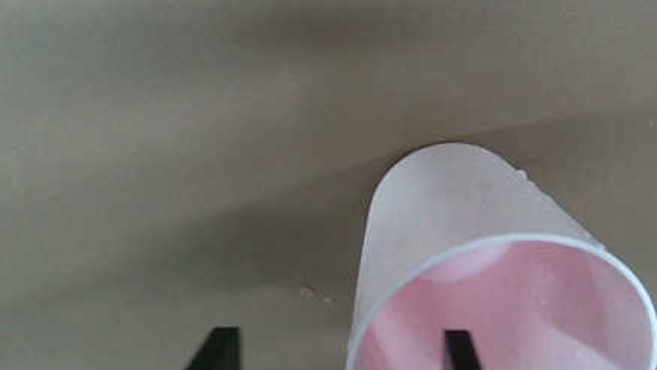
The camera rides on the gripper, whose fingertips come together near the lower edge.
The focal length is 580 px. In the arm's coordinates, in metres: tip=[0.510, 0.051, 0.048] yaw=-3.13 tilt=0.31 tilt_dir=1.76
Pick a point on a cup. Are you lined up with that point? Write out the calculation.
Cup: pixel (493, 298)
Where the gripper would land: (340, 252)
Gap right in the image ≈ 0.054 m
Gap up in the image ≈ -0.010 m
Image right, in the arm's axes = (cos(yaw), sin(yaw)) = (cos(-3.13), sin(-3.13)) = (-1.000, -0.012)
Image up, in the arm's axes = (-sin(yaw), cos(yaw)) = (0.012, -1.000)
Move = gap right * image right + gap up * image up = 0.054 * (-1.000, -0.012) + (-0.010) * (0.012, -1.000) = (-0.054, 0.009) m
New position = tip + move = (0.510, 0.051) + (-0.054, 0.009) = (0.456, 0.060) m
Distance to move = sqrt((-0.054)^2 + 0.009^2) = 0.055 m
Lined up (within 0.02 m)? 0.055 >= 0.02, so no
